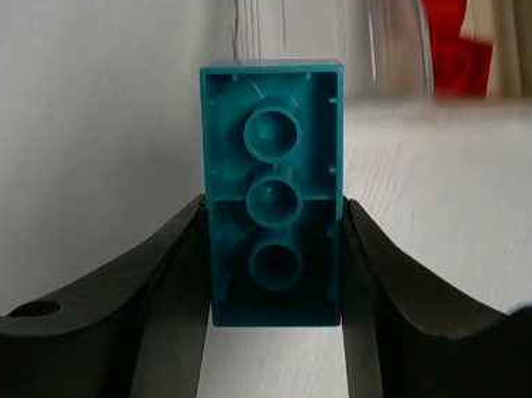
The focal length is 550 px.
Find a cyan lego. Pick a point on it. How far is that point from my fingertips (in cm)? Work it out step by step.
Where the fingertips would meet: pixel (278, 212), depth ≈ 14.9 cm
Cyan lego: pixel (270, 114), depth ≈ 12.8 cm
Forward = object depth - fingertip depth = 12.8 - 14.9 = -2.1 cm
Right of the fingertips ≈ -0.1 cm
Down from the fingertips ≈ -2.5 cm
Total distance = sqrt(forward^2 + right^2 + down^2) = sqrt((-2.1)^2 + (-0.1)^2 + (-2.5)^2) = 3.3 cm
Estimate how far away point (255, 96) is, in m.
0.127
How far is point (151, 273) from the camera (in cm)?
9.3
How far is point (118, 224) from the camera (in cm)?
26.3
